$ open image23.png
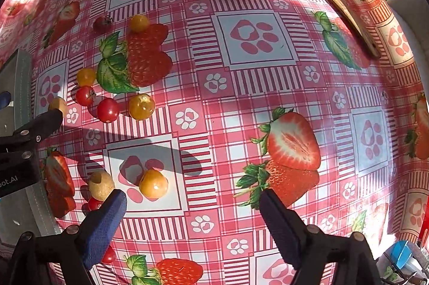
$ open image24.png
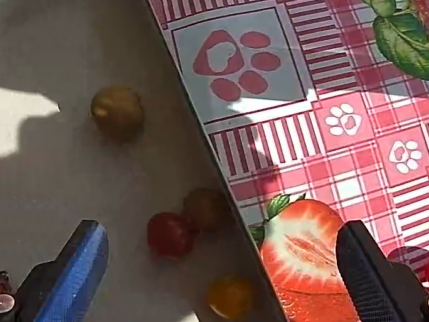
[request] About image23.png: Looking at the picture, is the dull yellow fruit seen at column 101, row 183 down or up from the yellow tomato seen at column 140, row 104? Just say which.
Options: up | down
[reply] down
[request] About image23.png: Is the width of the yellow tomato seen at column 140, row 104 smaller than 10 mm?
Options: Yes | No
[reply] No
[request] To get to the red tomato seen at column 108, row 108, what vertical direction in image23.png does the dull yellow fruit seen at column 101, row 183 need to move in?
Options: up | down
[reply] up
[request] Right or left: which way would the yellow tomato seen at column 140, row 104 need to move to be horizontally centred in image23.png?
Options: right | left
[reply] right
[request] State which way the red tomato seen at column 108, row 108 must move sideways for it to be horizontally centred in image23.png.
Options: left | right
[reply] right
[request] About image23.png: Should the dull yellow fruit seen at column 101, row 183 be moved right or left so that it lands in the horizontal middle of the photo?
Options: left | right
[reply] right
